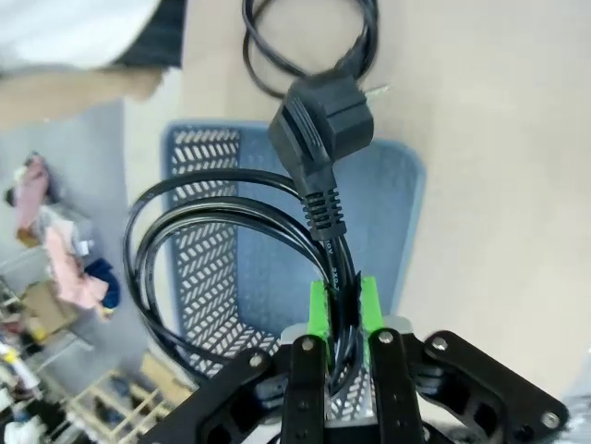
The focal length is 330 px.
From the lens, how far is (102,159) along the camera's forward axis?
6.034 ft

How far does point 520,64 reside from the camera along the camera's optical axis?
0.249 m

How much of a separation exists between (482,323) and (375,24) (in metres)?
0.349

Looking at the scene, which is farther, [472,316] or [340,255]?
[472,316]

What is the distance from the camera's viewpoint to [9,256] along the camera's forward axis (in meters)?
2.483

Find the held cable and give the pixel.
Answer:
[323,208]

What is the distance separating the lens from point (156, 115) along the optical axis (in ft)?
5.188

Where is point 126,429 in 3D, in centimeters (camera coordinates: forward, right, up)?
(205.3, -133.1, -158.6)

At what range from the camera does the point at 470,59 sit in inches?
10.56

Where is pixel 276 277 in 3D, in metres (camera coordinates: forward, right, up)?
(0.429, -0.026, -0.065)

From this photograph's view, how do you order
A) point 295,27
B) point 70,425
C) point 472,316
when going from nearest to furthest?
point 295,27, point 472,316, point 70,425

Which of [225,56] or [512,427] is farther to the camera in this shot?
[225,56]

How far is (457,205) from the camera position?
320 millimetres

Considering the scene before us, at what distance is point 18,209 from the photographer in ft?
6.589

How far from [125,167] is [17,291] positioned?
2341 mm

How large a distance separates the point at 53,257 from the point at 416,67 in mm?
2406

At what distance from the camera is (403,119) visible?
31.5 centimetres

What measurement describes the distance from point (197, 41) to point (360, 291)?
0.382 m
